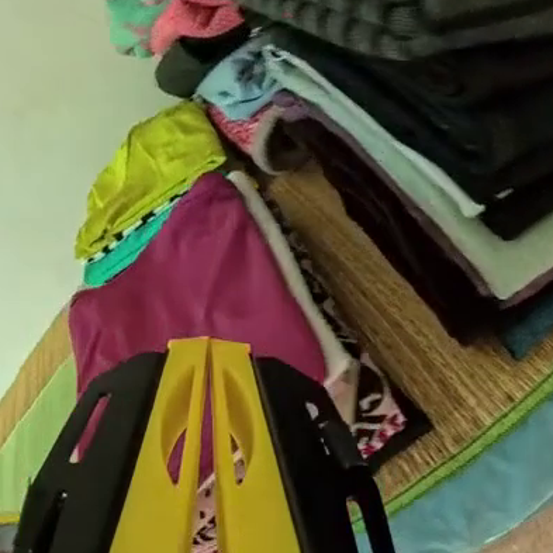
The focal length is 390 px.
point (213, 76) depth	52 centimeters
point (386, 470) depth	26 centimeters
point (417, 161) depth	22 centimeters
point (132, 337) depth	37 centimeters
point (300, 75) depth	36 centimeters
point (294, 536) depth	6 centimeters
